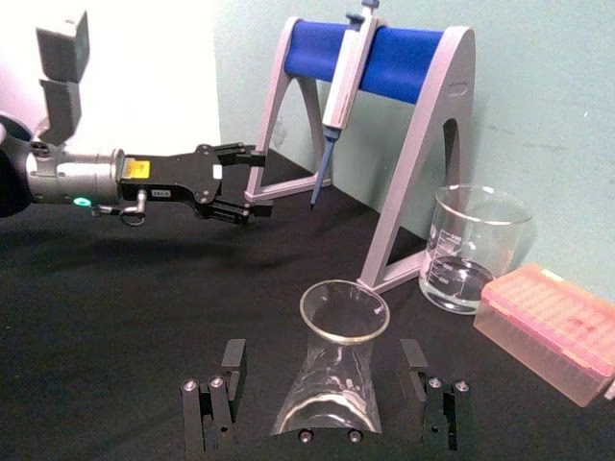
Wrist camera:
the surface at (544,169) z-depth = 38.7 cm.
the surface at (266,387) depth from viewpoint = 31.6 cm.
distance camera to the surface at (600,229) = 35.7 cm.
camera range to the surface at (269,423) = 28.9 cm.
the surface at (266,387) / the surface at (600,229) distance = 34.3 cm.
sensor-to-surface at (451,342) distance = 37.4 cm.
